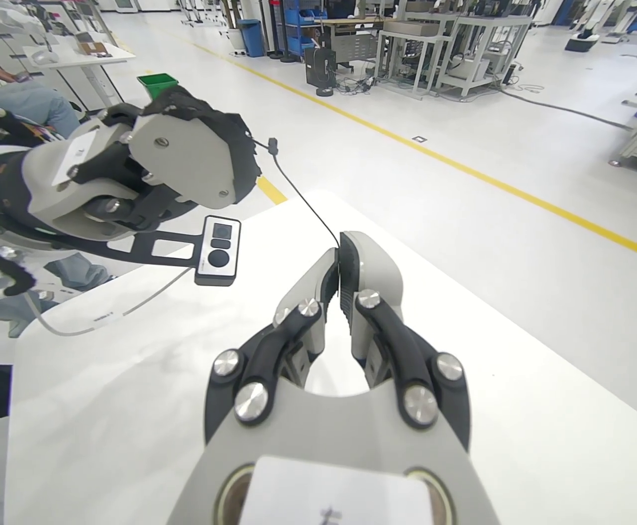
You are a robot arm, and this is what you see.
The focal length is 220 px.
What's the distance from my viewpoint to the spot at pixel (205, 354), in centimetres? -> The distance between the lens and the spot at pixel (205, 354) is 32 centimetres.
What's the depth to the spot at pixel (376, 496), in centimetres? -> In this image, the depth of the spot at pixel (376, 496) is roughly 4 centimetres.
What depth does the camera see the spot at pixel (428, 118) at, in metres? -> The spot at pixel (428, 118) lies at roughly 2.68 metres from the camera.
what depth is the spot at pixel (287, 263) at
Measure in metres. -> From the viewpoint of this photo, the spot at pixel (287, 263) is 0.43 metres away.
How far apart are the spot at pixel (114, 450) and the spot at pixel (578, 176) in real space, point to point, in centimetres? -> From the spot at pixel (114, 450) to the spot at pixel (578, 176) it is 294 centimetres.
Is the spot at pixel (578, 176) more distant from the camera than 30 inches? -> yes
